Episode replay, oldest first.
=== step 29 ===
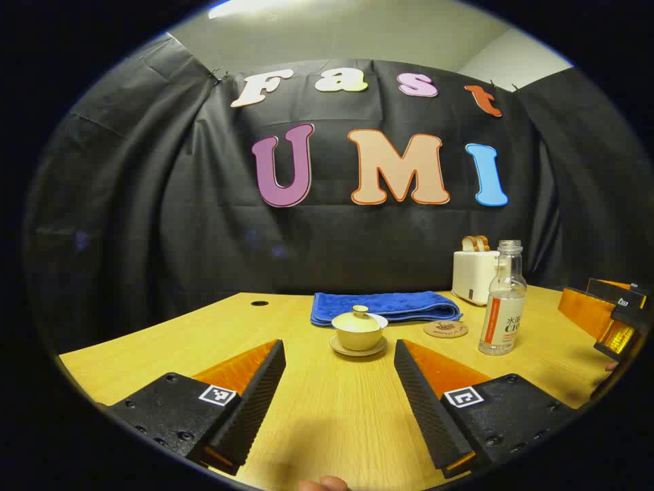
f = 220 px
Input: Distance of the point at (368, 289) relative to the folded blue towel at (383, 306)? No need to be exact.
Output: 10 inches
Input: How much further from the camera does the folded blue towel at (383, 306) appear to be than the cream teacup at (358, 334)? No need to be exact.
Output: 7 inches
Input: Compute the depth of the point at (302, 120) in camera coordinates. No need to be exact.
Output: 28 inches
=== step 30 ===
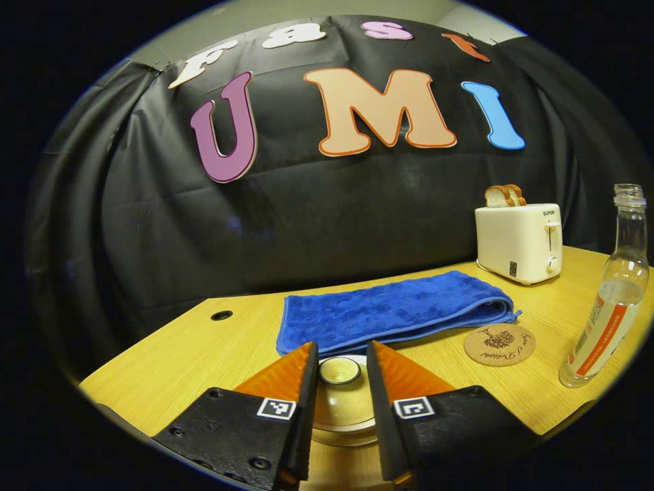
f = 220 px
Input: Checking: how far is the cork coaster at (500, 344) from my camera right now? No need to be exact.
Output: 6 inches
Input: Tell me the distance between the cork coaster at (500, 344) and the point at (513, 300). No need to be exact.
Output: 5 inches
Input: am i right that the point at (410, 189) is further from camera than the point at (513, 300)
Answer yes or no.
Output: yes
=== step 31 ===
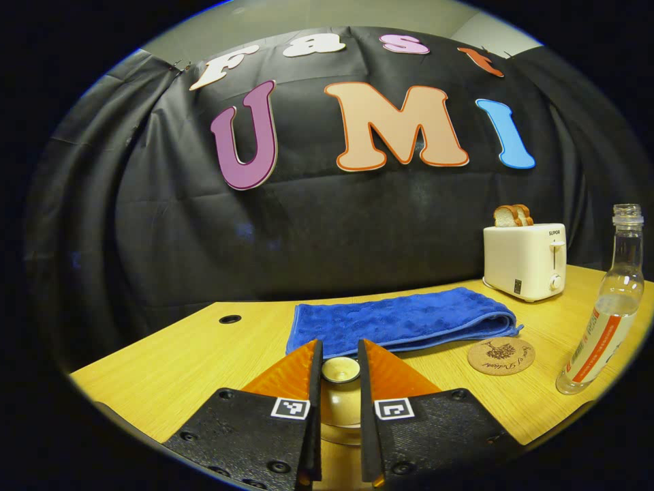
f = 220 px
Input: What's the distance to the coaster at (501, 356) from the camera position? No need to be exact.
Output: 6 inches
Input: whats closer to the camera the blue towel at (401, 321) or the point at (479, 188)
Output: the blue towel at (401, 321)
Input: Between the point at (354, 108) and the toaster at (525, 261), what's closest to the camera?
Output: the toaster at (525, 261)
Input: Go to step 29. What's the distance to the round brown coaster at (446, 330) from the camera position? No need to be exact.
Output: 13 inches
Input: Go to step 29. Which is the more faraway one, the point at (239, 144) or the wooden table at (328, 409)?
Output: the point at (239, 144)
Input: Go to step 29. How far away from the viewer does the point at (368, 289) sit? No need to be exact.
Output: 28 inches
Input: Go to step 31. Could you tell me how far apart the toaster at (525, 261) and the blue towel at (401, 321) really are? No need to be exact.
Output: 10 inches
